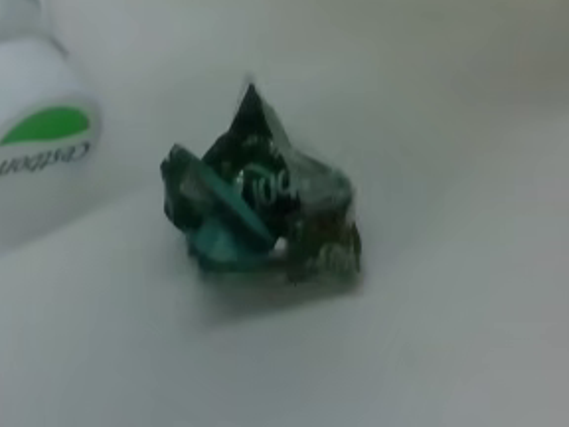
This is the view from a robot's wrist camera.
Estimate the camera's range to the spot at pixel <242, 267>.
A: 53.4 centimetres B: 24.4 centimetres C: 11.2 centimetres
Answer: B
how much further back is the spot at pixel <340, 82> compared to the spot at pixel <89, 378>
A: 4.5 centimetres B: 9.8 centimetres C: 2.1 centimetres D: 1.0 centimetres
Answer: A
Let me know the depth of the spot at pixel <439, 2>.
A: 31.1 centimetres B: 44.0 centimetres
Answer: A
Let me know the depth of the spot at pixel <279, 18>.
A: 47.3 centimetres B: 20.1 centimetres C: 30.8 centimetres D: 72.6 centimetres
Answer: C
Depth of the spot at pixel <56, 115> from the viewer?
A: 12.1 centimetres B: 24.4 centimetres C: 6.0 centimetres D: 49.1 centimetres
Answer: B
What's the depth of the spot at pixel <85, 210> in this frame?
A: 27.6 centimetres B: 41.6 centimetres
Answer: A
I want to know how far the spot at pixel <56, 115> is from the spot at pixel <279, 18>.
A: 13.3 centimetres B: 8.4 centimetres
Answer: B
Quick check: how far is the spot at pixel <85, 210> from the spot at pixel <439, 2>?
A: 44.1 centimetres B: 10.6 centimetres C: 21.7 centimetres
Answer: B
